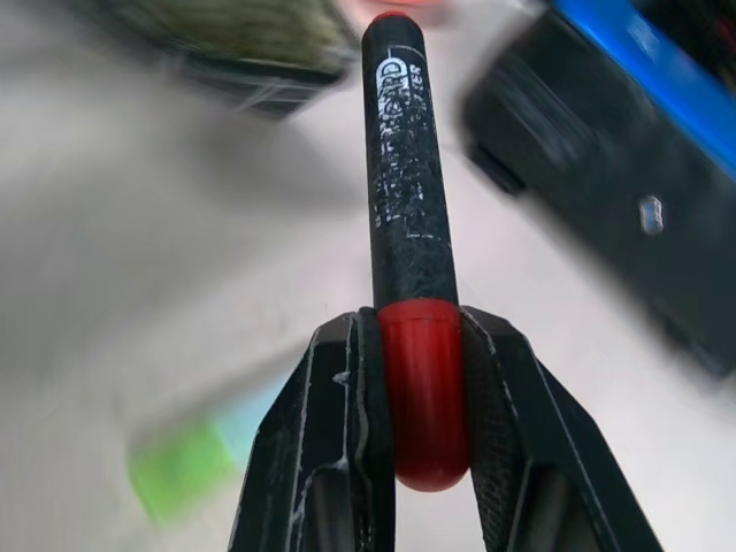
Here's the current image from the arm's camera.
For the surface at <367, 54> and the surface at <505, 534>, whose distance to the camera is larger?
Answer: The surface at <367, 54>.
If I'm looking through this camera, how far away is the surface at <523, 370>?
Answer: Roughly 2.7 inches.
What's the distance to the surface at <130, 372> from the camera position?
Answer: Roughly 7.7 inches.
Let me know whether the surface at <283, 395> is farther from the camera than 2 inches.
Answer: Yes.
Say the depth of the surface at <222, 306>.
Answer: Roughly 8.9 inches.
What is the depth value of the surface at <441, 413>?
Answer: Roughly 3.1 inches.
